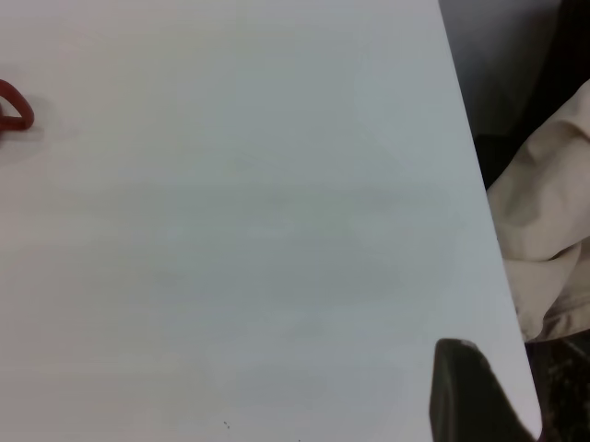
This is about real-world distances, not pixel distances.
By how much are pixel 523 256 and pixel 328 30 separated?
1.397 feet

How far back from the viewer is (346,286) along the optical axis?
1.658ft

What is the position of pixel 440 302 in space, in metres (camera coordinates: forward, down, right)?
(0.503, 0.069, 0.134)

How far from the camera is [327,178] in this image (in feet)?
1.836

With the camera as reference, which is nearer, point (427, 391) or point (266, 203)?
point (427, 391)

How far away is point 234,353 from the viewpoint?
1.545 ft

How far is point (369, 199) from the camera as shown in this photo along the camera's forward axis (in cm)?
55.1

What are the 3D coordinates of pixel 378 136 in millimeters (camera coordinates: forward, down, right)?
(588, -93, 93)

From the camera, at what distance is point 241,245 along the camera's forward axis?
51.9 centimetres

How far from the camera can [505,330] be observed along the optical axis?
494mm

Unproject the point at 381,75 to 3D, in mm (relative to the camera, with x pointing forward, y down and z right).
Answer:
(629, -169, 102)

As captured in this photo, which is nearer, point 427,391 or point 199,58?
point 427,391

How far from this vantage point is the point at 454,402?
3.87 inches

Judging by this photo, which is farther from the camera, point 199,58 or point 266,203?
point 199,58

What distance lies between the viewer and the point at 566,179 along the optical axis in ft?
2.617

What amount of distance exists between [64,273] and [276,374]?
0.675ft

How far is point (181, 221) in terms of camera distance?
1.731ft

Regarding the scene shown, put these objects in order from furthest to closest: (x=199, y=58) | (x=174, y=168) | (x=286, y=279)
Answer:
1. (x=199, y=58)
2. (x=174, y=168)
3. (x=286, y=279)

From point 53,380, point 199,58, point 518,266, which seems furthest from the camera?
point 518,266

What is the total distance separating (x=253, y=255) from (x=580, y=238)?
54.0 centimetres

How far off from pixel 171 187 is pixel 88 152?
92 mm

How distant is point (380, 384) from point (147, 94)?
0.376 meters

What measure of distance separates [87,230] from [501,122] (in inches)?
39.28
